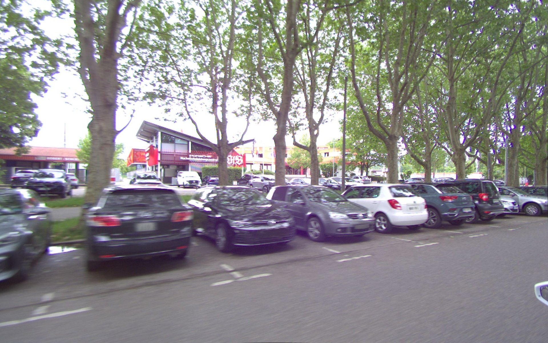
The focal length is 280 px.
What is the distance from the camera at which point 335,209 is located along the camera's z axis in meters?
7.22

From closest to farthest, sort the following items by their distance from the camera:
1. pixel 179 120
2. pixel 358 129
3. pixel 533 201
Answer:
pixel 533 201 < pixel 179 120 < pixel 358 129

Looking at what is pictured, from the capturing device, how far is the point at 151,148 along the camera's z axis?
132 ft

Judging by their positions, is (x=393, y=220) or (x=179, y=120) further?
(x=179, y=120)

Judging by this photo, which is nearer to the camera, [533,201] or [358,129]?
[533,201]

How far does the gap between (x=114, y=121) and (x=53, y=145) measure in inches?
1229

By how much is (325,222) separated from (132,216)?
174 inches

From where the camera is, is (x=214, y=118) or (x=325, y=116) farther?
(x=325, y=116)

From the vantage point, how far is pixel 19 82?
50.6ft

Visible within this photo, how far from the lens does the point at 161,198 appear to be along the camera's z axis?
16.7 feet

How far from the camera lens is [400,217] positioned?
8267 mm

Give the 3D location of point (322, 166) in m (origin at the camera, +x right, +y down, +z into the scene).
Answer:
(8.63, -1.20, 52.20)

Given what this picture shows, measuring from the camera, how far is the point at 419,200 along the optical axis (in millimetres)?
8746

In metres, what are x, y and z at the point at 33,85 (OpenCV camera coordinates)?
(-16.08, -5.57, 18.60)

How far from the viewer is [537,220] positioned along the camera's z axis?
35.1 feet

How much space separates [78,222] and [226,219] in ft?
16.6

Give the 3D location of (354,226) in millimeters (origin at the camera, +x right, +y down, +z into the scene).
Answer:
(1988, 1284, 7113)

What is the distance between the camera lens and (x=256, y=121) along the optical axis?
26.7 meters

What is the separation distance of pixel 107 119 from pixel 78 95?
14.3 m

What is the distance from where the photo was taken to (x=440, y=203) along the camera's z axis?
9316mm

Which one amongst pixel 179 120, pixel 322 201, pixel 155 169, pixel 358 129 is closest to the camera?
pixel 322 201

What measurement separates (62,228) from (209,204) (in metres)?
4.65

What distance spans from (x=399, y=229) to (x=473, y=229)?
223cm
